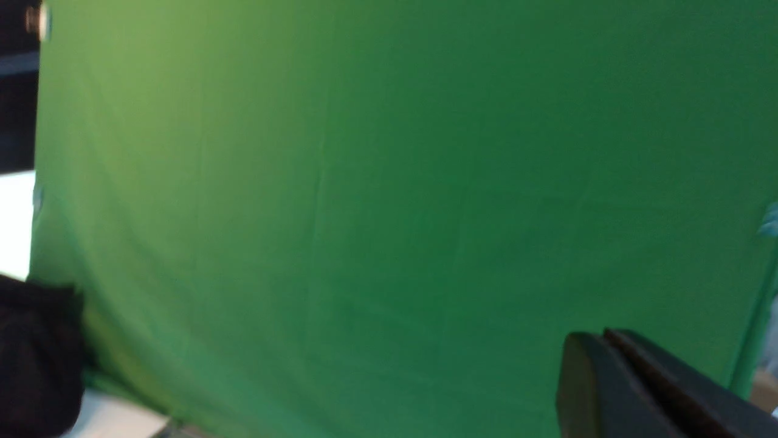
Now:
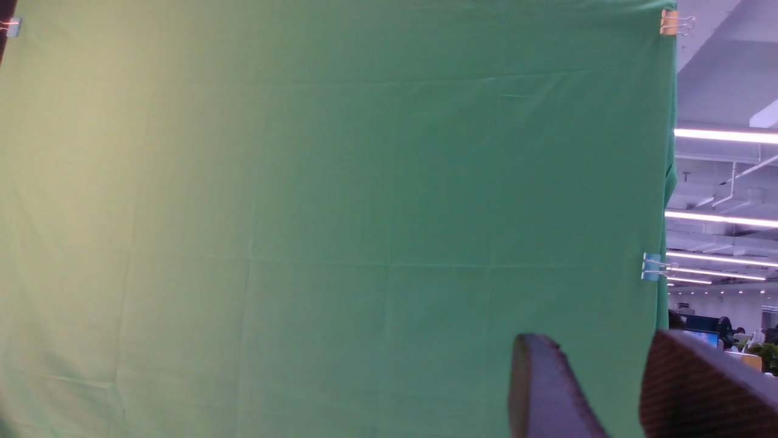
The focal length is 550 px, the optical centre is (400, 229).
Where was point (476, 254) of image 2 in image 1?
[562, 180]
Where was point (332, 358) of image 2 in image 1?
[393, 269]
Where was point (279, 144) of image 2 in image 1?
[337, 21]
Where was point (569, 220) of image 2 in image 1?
[685, 151]
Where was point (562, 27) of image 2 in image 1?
out of view
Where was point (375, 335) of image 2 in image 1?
[439, 253]
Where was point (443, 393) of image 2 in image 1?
[506, 320]
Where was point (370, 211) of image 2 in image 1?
[441, 115]
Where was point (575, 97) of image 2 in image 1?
out of view
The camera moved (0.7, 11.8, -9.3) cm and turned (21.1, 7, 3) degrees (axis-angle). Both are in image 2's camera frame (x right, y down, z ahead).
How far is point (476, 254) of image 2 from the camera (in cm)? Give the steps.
In image 1: (562, 180)
Lens distortion: small
With the camera's turn undone = (562, 180) rotated by (-21.1, -7, -3) degrees = (497, 379)
Shift in y = 379 - 254 = 125 px
Pixels from centre = 379 - 229 = 150 px
Depth = (focal length * move down - pixels from centre * move ahead) / shift = (550 * 11.8 - 150 * (-9.3)) / 125 = (6490 - (-1395)) / 125 = 7885 / 125 = 63.1 cm
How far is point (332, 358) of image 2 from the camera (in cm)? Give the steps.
In image 1: (393, 269)
Lens distortion: small
With the camera's turn undone = (393, 269) rotated by (-21.1, -7, -3) degrees = (328, 492)
Shift in y = 492 - 358 = 134 px
Pixels from centre = 492 - 229 = 263 px
Depth = (focal length * move down - pixels from centre * move ahead) / shift = (550 * 11.8 - 263 * (-9.3)) / 134 = (6490 - (-2445.9)) / 134 = 8935.9 / 134 = 66.7 cm
